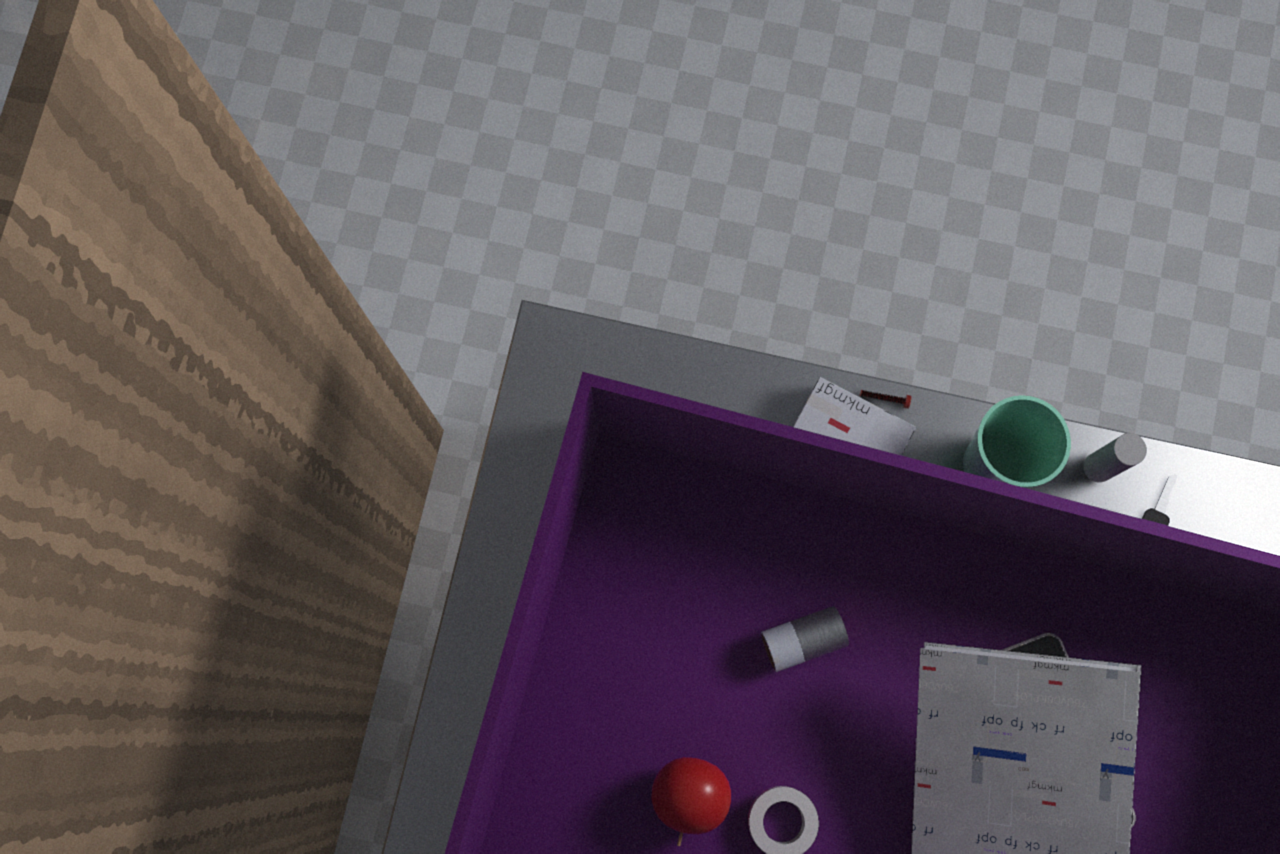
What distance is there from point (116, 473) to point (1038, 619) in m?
0.701

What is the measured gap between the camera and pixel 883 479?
1083 mm

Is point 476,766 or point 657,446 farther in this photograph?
point 657,446

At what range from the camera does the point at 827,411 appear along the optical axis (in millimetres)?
1173

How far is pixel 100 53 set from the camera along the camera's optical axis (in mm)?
780

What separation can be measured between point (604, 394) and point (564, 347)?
17.6cm

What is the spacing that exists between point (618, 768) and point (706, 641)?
0.394 ft

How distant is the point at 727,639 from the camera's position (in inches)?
46.14

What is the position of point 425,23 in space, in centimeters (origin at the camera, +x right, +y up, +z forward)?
(-31.2, 58.6, 214.8)

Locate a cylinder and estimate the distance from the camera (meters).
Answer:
(1115, 457), 1.124 meters

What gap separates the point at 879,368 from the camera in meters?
2.043

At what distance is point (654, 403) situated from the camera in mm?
1040

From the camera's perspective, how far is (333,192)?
82.57 inches

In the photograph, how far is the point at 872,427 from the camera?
1170 millimetres

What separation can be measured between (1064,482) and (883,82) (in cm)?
107.4

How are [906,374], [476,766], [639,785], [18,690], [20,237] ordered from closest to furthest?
[20,237] → [18,690] → [476,766] → [639,785] → [906,374]

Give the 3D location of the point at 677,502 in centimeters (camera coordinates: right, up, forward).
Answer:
(3.0, -6.1, 119.4)
